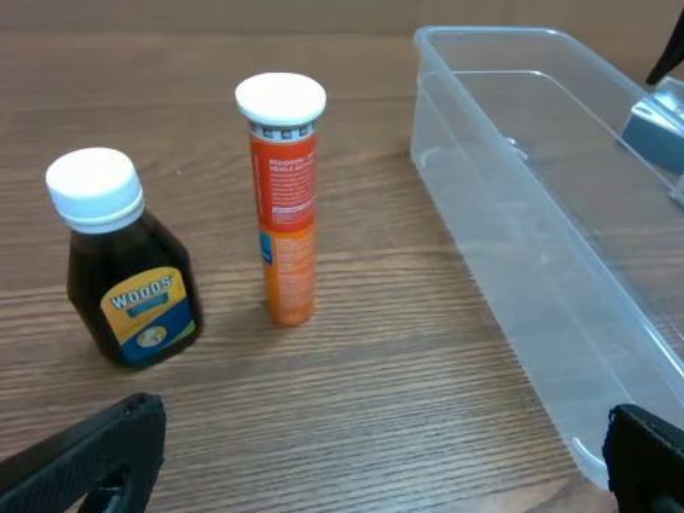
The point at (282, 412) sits 23.2 cm from the camera.
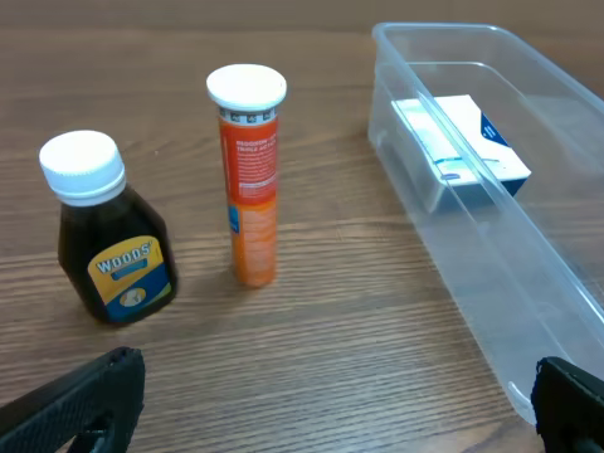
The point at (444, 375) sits 23.0 cm from the camera.
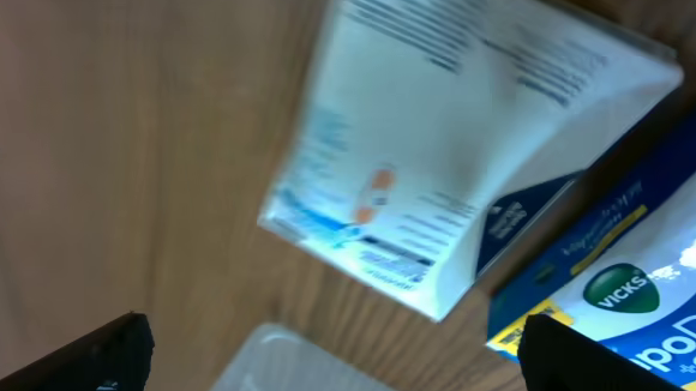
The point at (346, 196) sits 13.1 cm from the camera.
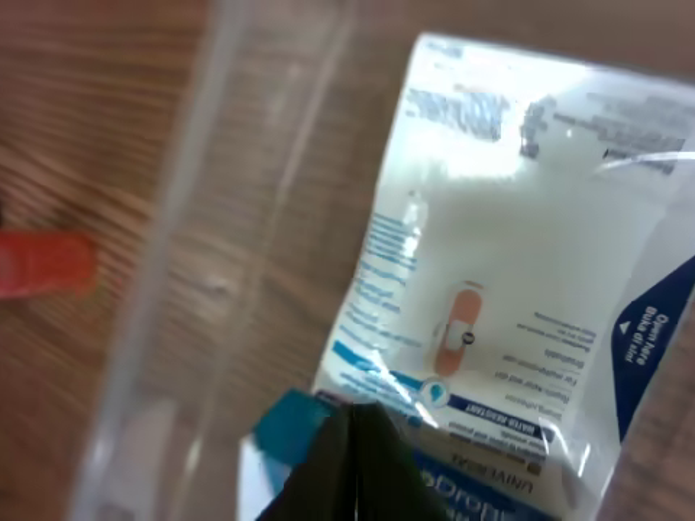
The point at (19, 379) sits 23.0 cm from the camera.
